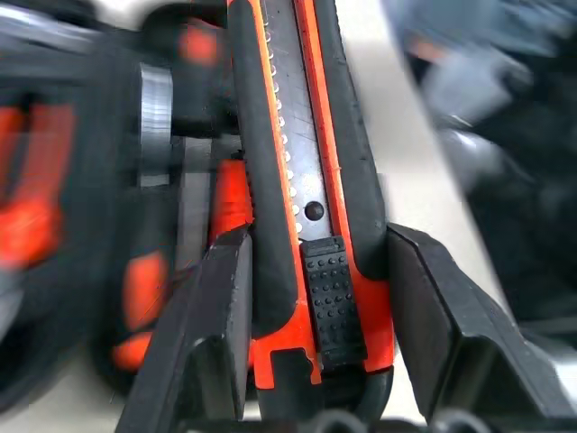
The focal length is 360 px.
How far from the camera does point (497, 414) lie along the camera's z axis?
60 mm

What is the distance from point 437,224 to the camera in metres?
0.220

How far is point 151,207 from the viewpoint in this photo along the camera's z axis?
0.174 meters

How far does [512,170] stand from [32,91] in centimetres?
42.6

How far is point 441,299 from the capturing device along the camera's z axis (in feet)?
0.211

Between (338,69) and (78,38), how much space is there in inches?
7.73

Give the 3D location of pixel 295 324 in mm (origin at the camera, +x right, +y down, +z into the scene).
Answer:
(2, 27, 90)

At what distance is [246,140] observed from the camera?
0.332 feet

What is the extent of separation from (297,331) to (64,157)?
0.158 metres

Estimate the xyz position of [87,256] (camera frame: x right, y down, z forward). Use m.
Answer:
(-0.088, 0.017, 0.154)

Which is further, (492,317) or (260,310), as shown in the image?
(260,310)

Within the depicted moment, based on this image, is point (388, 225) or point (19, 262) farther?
point (19, 262)

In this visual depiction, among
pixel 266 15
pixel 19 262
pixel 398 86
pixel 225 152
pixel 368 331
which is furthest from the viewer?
pixel 398 86

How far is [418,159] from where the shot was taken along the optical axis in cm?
24.3

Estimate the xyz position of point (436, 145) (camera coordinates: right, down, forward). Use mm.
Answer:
(105, -51, 251)

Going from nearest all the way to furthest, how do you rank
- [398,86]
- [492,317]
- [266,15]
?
[492,317] < [266,15] < [398,86]

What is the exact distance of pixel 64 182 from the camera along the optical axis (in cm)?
17.0

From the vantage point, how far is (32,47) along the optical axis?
20.8 centimetres

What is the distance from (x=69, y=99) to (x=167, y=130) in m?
0.056

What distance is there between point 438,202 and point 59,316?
21.4cm

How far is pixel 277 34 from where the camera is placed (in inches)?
4.29

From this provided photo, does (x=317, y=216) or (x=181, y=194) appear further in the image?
(x=181, y=194)
